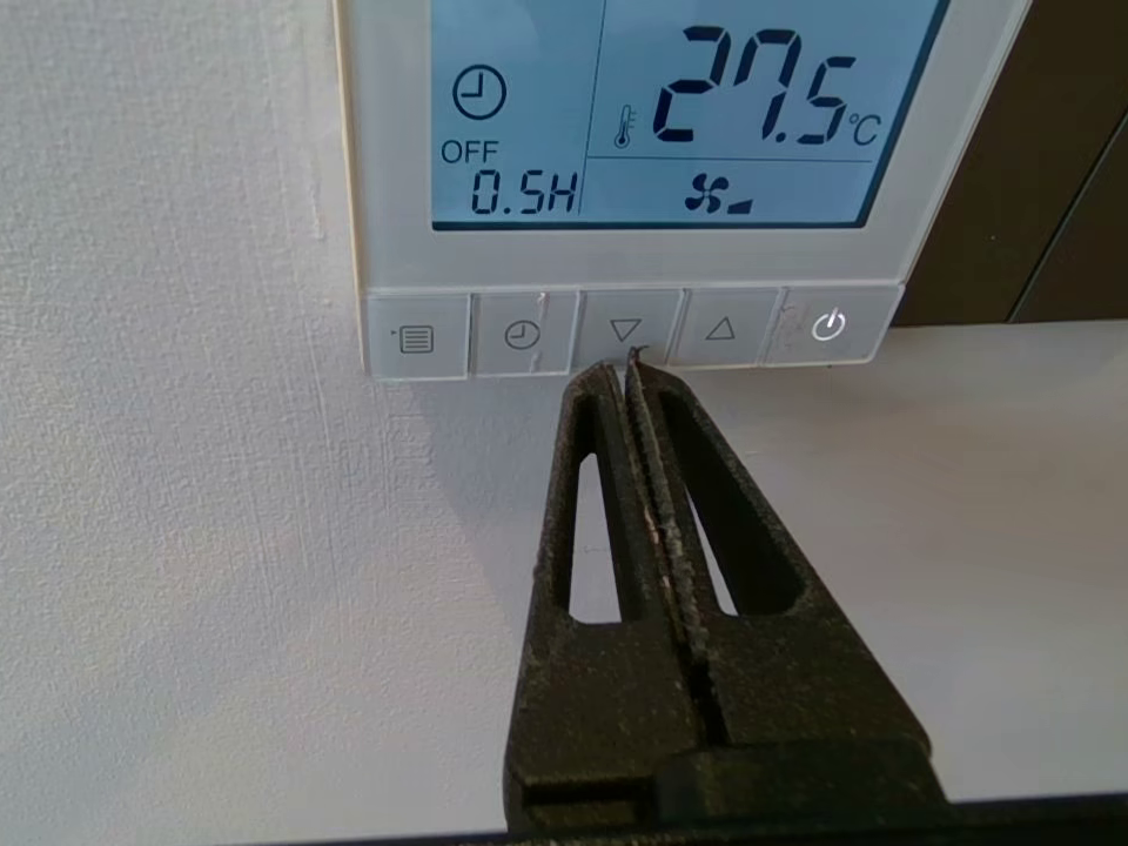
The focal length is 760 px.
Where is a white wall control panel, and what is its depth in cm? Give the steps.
Position in the image: (653, 264)
Opposite edges: (350, 190), (946, 190)
Apparent size = 946 − 350 = 596 px
True size ≈ 8.8 cm
Depth = focal length × true size ÷ apparent size = 760 × 8.8 ÷ 596 = 11.2 cm
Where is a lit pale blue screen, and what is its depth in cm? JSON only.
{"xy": [677, 112], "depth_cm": 10.2}
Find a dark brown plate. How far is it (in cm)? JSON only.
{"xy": [1100, 166], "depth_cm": 12.2}
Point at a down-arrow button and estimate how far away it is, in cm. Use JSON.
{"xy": [626, 330], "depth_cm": 11.8}
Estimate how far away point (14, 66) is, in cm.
10.0
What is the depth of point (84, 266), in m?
0.12
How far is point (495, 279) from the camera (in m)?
0.11
